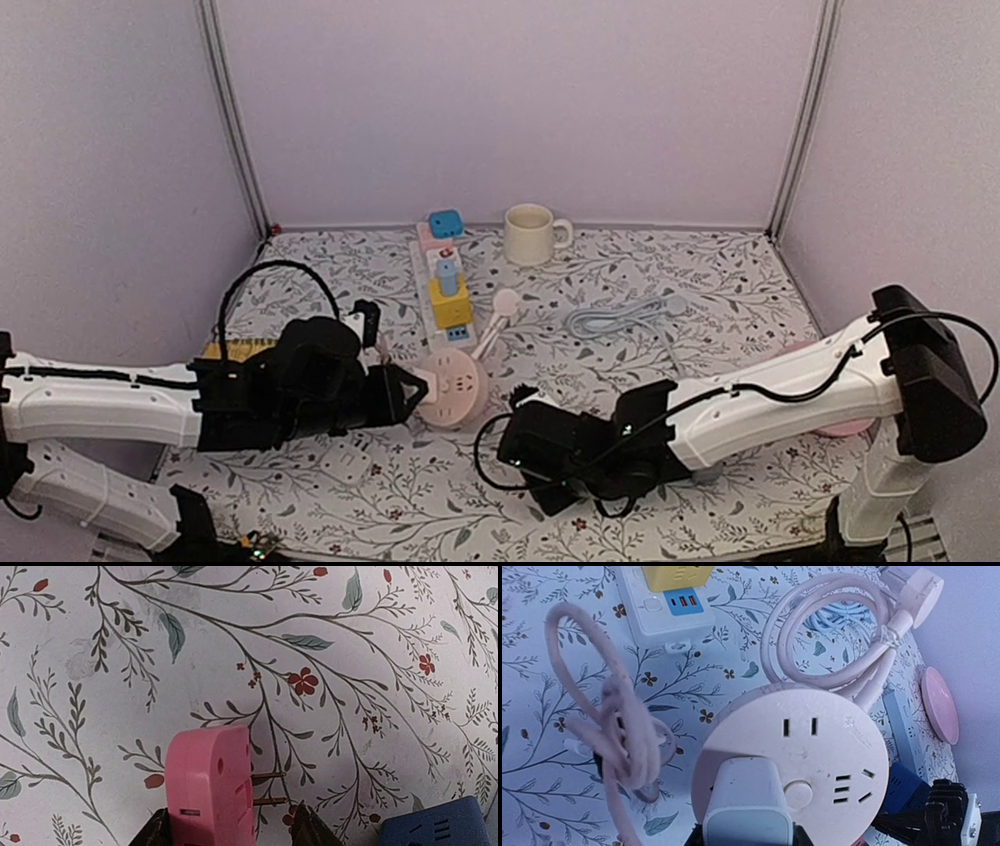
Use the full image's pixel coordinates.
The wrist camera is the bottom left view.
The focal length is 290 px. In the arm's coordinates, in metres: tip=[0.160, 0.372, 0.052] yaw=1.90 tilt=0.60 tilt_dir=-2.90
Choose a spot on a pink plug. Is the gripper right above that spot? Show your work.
Pink plug: pixel (210, 810)
Going straight down, the gripper lands at: (233, 821)
Offset right in the picture ≈ -0.008 m
Offset up in the picture ≈ 0.008 m
Picture right, in the arm's axes = (cos(yaw), sin(yaw)) = (cos(1.90), sin(1.90)) = (-0.323, 0.946)
Picture up, in the arm's axes = (-sin(yaw), cos(yaw)) = (-0.946, -0.323)
Move = offset right * picture right + offset up * picture up = -0.008 * (-0.323, 0.946) + 0.008 * (-0.946, -0.323) = (-0.005, -0.010) m
Goal = tip + move = (0.160, 0.372) + (-0.005, -0.010) = (0.155, 0.362) m
Distance to move = sqrt((-0.005)^2 + (-0.010)^2) = 0.011 m
Lined up (within 0.02 m)? 0.011 < 0.02, so yes
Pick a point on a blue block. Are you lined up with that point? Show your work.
Blue block: pixel (431, 840)
Going straight down, the gripper lands at: (233, 821)
Offset right in the picture ≈ 0.093 m
Offset up in the picture ≈ -0.028 m
Picture right, in the arm's axes = (cos(yaw), sin(yaw)) = (cos(1.90), sin(1.90)) = (-0.323, 0.946)
Picture up, in the arm's axes = (-sin(yaw), cos(yaw)) = (-0.946, -0.323)
Move = offset right * picture right + offset up * picture up = 0.093 * (-0.323, 0.946) + (-0.028) * (-0.946, -0.323) = (-0.004, 0.097) m
Goal = tip + move = (0.160, 0.372) + (-0.004, 0.097) = (0.156, 0.469) m
Distance to move = sqrt((-0.004)^2 + 0.097^2) = 0.097 m
Lined up (within 0.02 m)? 0.097 >= 0.02, so no
